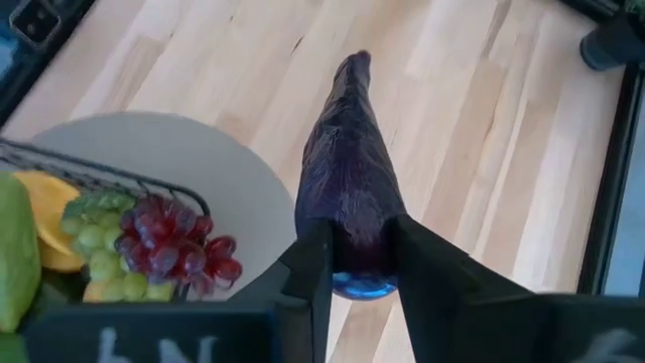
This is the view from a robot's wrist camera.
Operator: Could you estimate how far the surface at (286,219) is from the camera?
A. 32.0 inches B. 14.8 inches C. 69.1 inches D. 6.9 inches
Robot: B.
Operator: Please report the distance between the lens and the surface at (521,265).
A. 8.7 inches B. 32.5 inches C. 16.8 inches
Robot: C.
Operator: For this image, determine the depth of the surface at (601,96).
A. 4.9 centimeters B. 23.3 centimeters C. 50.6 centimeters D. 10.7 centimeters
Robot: C.
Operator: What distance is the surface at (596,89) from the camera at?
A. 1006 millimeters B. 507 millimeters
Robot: B.
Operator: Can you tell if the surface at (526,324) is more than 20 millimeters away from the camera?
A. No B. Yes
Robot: B.
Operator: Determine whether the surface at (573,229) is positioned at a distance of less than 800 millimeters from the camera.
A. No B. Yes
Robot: B.
